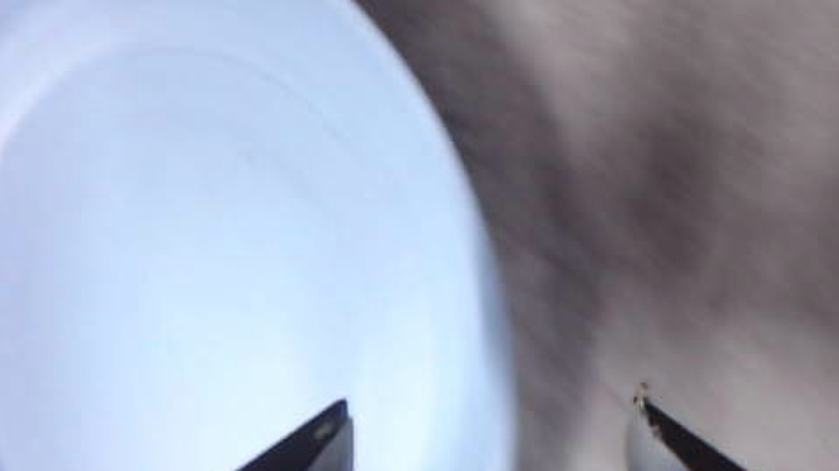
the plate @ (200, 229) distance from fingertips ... 4.1 inches
